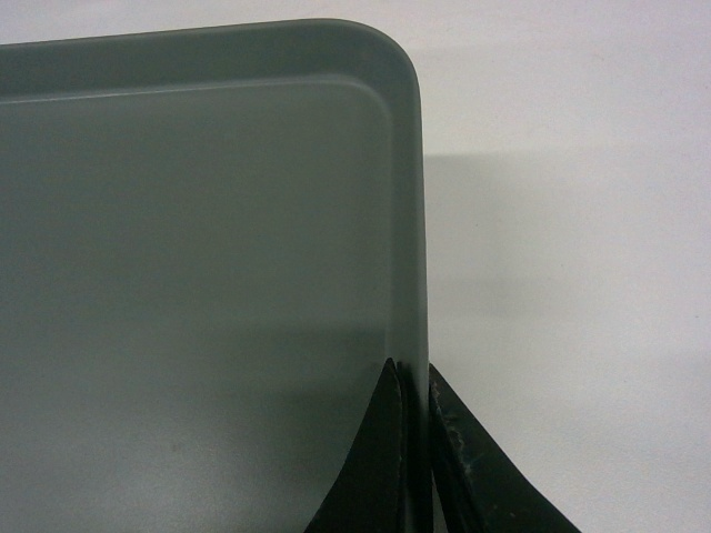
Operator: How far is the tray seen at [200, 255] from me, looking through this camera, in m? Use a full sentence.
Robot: In this image, the depth of the tray seen at [200, 255] is roughly 0.13 meters.
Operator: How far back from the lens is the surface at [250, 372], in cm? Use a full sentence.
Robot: The camera sees the surface at [250, 372] at a depth of 11 centimeters.
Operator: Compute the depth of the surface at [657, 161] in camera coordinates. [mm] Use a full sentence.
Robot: Seen from the camera, the surface at [657, 161] lies at a depth of 219 millimeters.
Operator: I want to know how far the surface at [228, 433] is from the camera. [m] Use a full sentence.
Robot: The camera sees the surface at [228, 433] at a depth of 0.10 meters.
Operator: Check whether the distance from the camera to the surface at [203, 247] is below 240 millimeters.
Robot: Yes
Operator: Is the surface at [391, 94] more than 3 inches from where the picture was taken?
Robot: Yes
